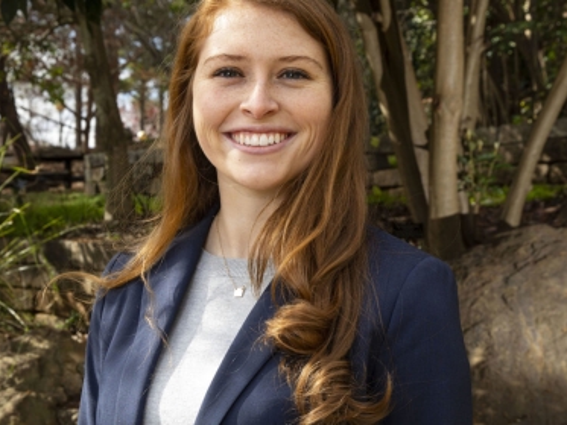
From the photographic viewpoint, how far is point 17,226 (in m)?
6.07

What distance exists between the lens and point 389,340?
4.20ft

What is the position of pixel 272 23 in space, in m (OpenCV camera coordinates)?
(-0.02, -0.28, 1.33)

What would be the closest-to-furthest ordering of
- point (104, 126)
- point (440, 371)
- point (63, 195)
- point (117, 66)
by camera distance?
point (440, 371) < point (104, 126) < point (63, 195) < point (117, 66)

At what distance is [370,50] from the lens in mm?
4384

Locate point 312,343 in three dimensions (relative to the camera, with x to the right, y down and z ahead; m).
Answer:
(0.04, 0.19, 1.29)

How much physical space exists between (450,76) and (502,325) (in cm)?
120

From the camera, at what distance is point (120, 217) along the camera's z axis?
222 centimetres

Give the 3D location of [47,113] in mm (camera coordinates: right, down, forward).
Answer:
(-5007, -2116, 18937)

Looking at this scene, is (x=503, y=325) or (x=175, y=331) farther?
(x=503, y=325)

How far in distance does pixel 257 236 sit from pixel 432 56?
685 cm

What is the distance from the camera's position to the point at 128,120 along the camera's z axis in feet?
76.2

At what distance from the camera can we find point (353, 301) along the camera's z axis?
51.1 inches

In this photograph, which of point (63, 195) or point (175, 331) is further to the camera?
point (63, 195)

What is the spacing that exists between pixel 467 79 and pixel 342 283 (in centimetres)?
377

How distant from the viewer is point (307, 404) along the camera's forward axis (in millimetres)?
1257

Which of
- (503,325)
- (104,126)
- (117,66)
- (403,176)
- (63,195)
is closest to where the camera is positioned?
(503,325)

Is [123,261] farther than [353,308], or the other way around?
[123,261]

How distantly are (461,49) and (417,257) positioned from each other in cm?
307

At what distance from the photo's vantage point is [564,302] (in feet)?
12.6

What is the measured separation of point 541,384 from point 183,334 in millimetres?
2463

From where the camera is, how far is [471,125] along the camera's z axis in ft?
16.3

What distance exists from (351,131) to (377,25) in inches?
121
